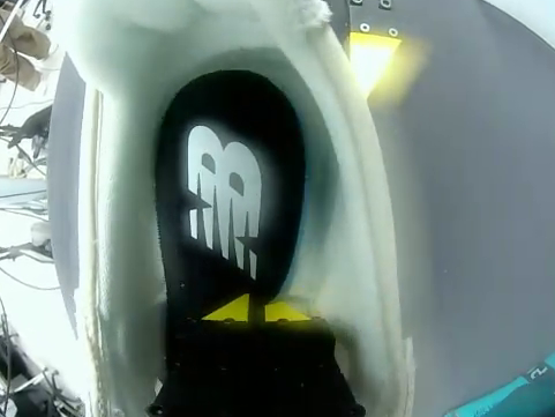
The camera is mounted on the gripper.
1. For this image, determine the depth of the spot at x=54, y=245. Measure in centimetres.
15.3 cm.
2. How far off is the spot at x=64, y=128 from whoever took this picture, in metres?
0.139 m.
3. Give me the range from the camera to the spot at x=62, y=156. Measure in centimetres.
14.2 cm.
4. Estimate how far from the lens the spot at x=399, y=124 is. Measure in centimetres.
11.3 cm.
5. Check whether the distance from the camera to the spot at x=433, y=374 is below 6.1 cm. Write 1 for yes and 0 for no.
0
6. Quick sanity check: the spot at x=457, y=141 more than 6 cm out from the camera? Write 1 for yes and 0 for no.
1
